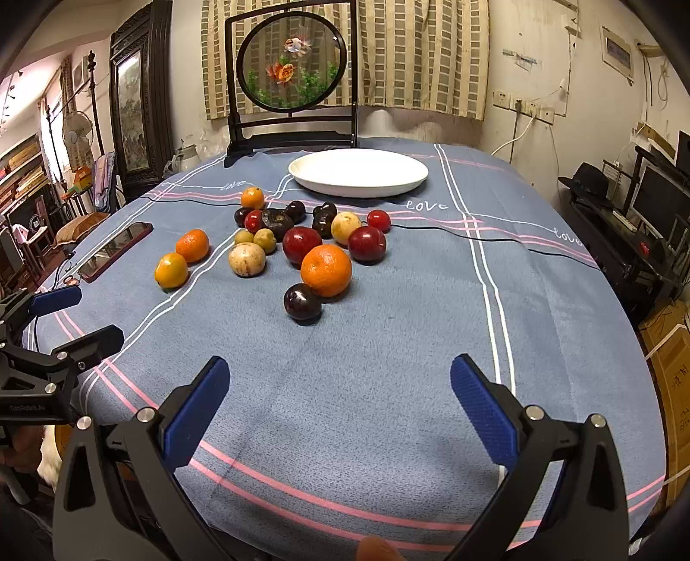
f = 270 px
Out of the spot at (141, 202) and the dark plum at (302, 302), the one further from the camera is the spot at (141, 202).
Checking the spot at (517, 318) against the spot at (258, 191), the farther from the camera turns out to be the spot at (258, 191).
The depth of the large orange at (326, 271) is 9 inches.
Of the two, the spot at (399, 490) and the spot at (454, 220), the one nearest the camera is the spot at (399, 490).
